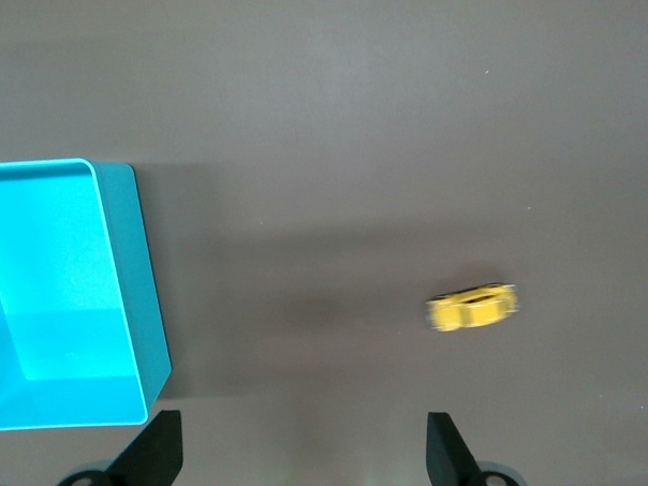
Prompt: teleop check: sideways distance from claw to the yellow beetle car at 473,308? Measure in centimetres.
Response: About 18.9 cm to the right, I think.

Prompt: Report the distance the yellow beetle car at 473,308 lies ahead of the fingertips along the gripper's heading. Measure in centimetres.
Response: Approx. 36.2 cm.

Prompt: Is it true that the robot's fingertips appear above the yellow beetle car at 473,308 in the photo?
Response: No.

